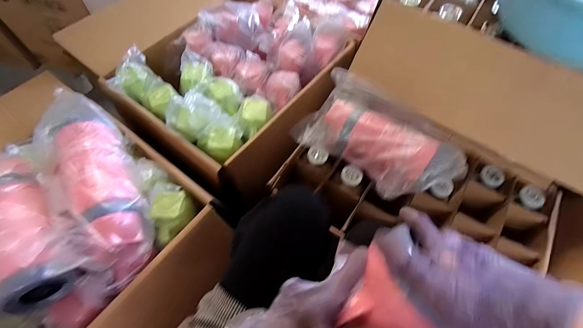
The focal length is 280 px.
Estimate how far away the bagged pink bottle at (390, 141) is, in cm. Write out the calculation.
Edge pixels: (332, 91), (463, 177)
Physical size ≈ 38.6 cm
Size in pixels = √((463 − 332)² + (177 − 91)²) = 157 px
Distance = focal length × physical size ÷ size in pixels = 280 × 38.6 ÷ 157 = 68.8 cm
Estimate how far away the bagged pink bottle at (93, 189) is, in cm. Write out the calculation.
Edge pixels: (55, 94), (148, 261)
Physical size ≈ 38.0 cm
Size in pixels = √((148 − 55)² + (261 − 94)²) = 191 px
Distance = focal length × physical size ÷ size in pixels = 280 × 38.0 ÷ 191 = 55.7 cm
